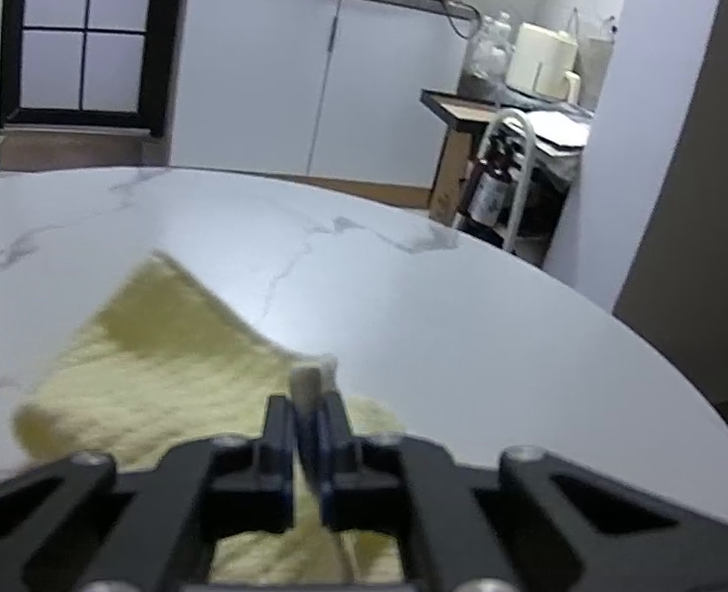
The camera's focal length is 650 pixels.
**Tell me the distance from the viewpoint to pixel x=264, y=148. Tell me briefly.**
213 cm or so.

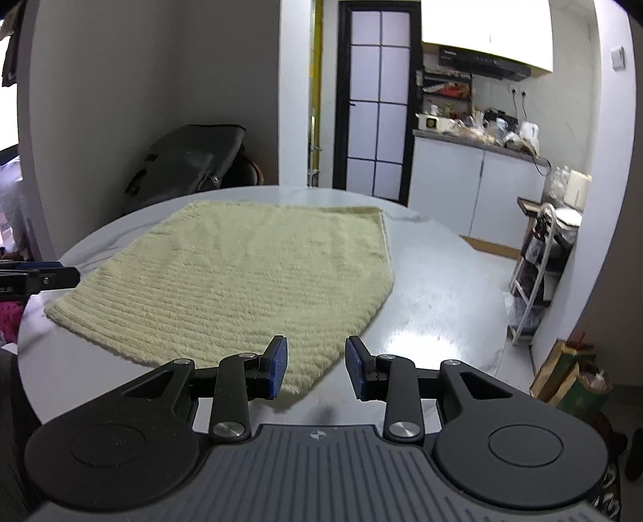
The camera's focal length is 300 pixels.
**Tell me the distance from the viewpoint to pixel x=161, y=323. Tell me briefly.**
22 cm or so.

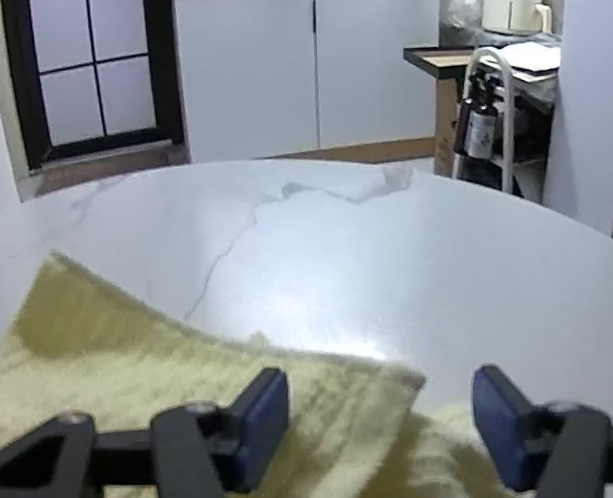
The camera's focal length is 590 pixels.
**Tell me the distance from the viewpoint to pixel x=252, y=139. Tell me briefly.**
213 cm or so.

